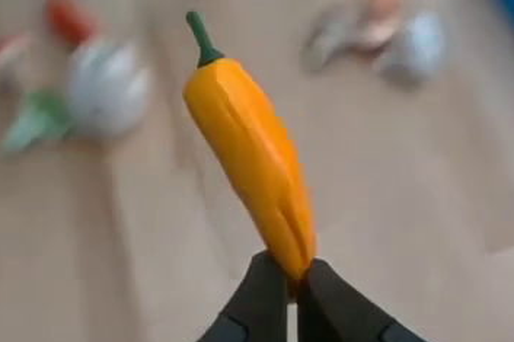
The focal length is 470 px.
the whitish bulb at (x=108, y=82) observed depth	9.0 inches.
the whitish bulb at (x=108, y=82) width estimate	1.5 inches.
